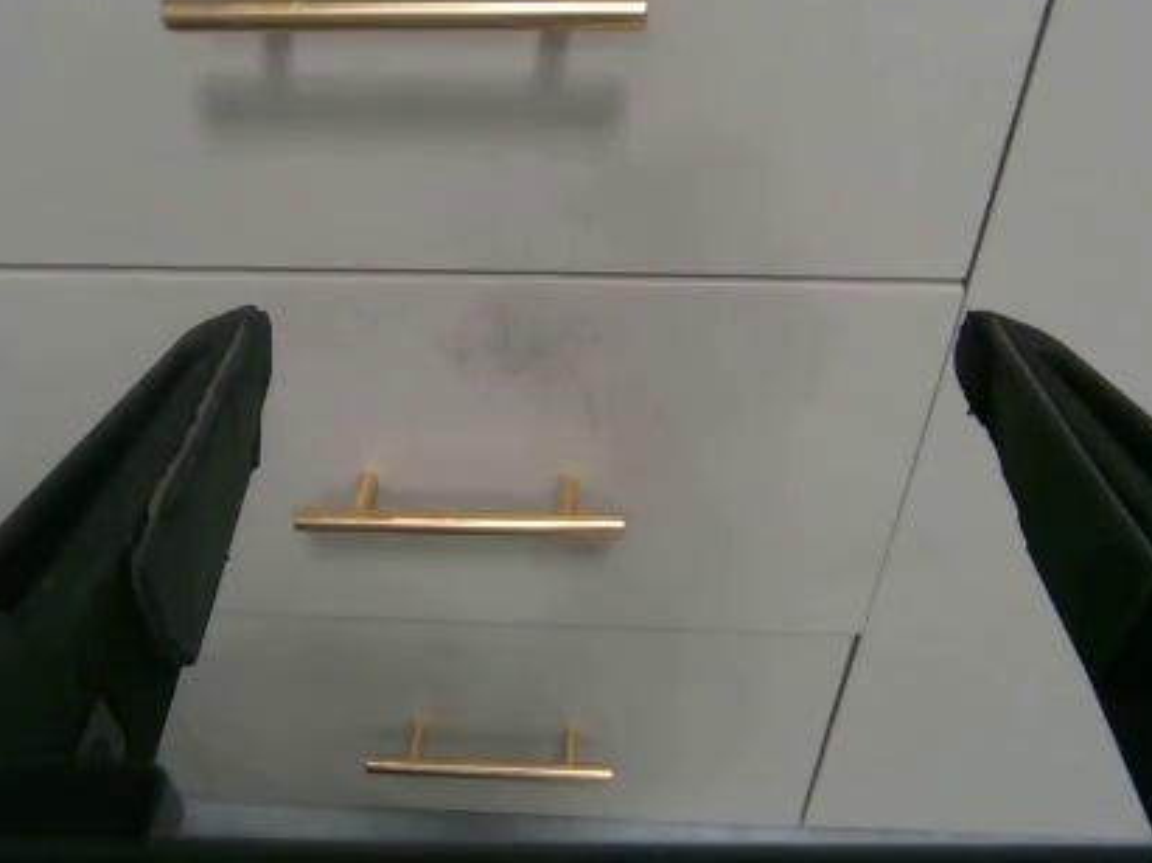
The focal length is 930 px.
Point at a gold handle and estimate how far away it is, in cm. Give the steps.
Location: (553, 9)
Edges: (161, 1), (646, 1)
Size in the image = 646 - 161 = 485 px
True size ≈ 14.1 cm
Depth = focal length * true size / size in the image = 930 * 14.1 / 485 = 27.0 cm
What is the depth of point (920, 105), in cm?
30.6
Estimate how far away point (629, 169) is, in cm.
32.4
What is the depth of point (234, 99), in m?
0.314
